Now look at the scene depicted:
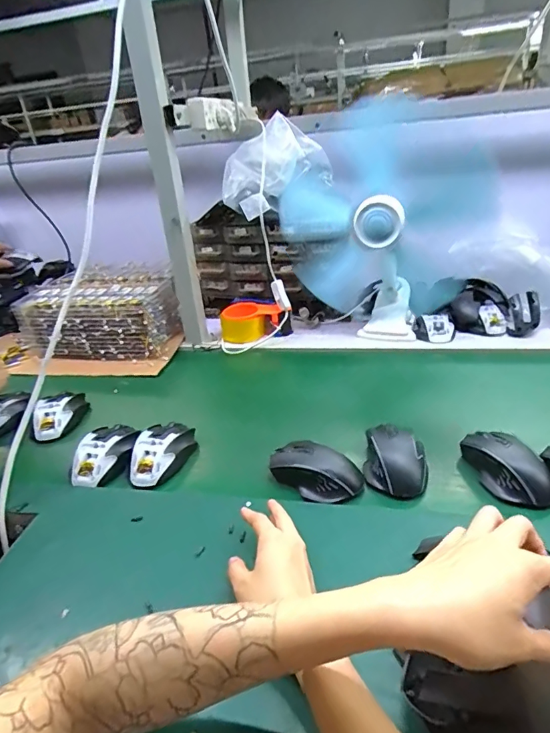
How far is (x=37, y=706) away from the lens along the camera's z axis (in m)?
0.27

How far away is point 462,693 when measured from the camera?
12.00 inches

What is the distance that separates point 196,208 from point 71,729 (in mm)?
968

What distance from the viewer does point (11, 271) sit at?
3.844ft

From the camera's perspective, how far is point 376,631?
25.1 centimetres

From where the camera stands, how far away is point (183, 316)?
0.96m

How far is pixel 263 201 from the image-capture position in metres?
0.83

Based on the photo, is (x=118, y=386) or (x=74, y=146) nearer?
(x=118, y=386)

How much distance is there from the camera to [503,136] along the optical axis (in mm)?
803

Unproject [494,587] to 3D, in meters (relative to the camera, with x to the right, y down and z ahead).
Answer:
(0.129, 0.130, 0.264)

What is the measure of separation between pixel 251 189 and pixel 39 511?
648mm

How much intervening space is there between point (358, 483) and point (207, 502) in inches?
7.23

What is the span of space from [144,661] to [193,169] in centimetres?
94.2

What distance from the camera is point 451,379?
75.0 centimetres

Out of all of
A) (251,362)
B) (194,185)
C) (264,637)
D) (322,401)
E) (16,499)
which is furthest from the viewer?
(194,185)

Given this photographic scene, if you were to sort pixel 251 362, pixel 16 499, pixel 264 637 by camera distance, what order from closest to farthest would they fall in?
pixel 264 637 < pixel 16 499 < pixel 251 362

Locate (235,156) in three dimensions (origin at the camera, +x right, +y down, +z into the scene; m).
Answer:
(-0.076, -0.400, 0.854)

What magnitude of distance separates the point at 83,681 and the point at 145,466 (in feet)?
1.05

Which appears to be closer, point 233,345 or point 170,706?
point 170,706

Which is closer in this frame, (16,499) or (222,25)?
(16,499)

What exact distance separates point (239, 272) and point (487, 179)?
51.3 cm

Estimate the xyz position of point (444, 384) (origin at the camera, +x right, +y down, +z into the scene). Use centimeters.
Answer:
(28.2, 3.1, 74.5)

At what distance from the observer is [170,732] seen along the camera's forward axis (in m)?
0.33
